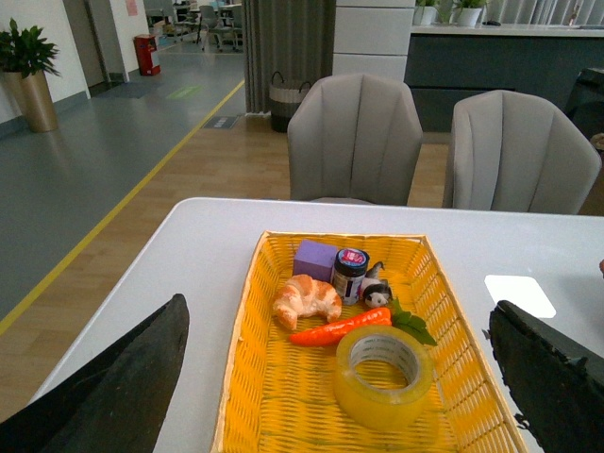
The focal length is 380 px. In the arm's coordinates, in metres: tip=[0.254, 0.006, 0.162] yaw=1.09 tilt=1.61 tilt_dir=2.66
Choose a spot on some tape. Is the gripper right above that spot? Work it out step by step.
Tape: pixel (384, 377)
Where the gripper would land: below the picture
Gap right in the picture ≈ 0.106 m
Gap up in the picture ≈ 0.251 m
Picture right, in the arm's axes = (cos(yaw), sin(yaw)) = (cos(1.09), sin(1.09)) = (0.462, 0.887)
Picture up, in the arm's axes = (-sin(yaw), cos(yaw)) = (-0.887, 0.462)
Move = gap right × picture right + gap up × picture up = 0.106 × (0.462, 0.887) + 0.251 × (-0.887, 0.462) = (-0.174, 0.210) m
New position = tip + move = (0.254, 0.006) + (-0.174, 0.210) = (0.080, 0.216) m
Length of the move = √((-0.174)² + 0.210²) = 0.273 m
Lined up (within 0.02 m)? 0.273 ≥ 0.02, so no
